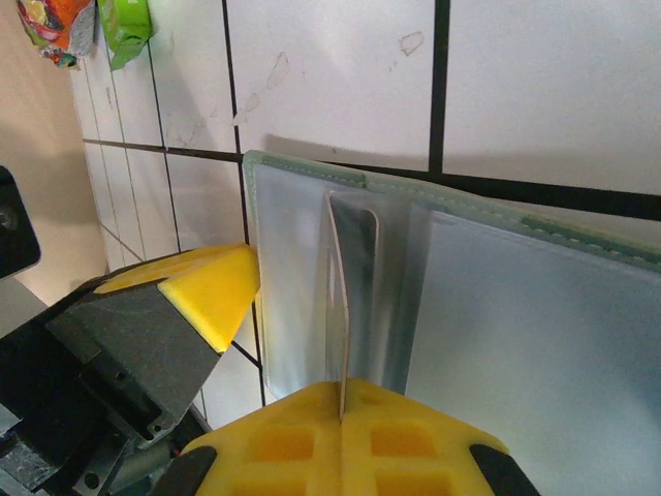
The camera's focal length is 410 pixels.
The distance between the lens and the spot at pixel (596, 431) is 7.4 centimetres.
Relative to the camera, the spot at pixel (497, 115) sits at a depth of 7.8 centimetres.
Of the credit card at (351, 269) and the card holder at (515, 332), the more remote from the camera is the credit card.
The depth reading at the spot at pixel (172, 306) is 14.2 centimetres.
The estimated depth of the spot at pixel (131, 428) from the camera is 15.6 centimetres.
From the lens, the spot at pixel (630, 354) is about 6.7 centimetres away.
